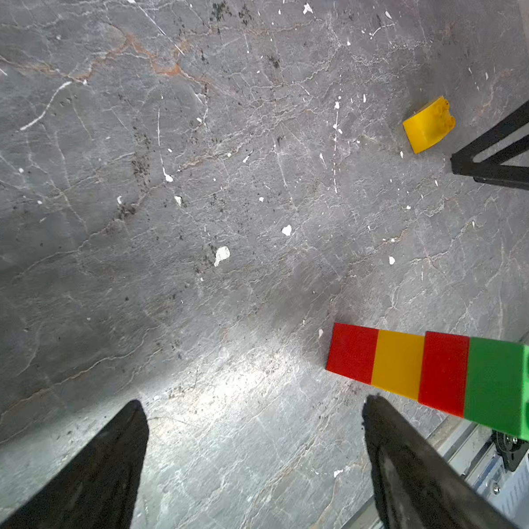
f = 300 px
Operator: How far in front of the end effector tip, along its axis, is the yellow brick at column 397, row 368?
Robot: Roughly 2.1 in ahead of the tips.
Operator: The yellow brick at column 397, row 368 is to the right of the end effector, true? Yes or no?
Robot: Yes
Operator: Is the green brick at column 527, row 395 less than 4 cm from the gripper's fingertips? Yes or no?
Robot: No
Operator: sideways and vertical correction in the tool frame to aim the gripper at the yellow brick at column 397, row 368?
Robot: Go 3.0 in right and 1.4 in down.
